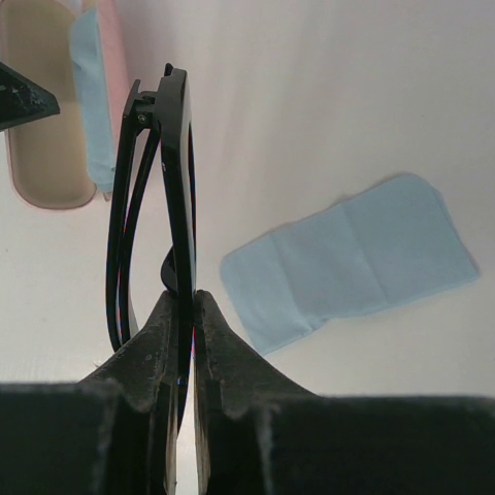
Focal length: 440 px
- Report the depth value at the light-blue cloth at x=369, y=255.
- around 26.0 cm
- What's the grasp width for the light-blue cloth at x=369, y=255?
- around 6.6 cm
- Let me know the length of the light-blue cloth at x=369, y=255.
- around 13.4 cm
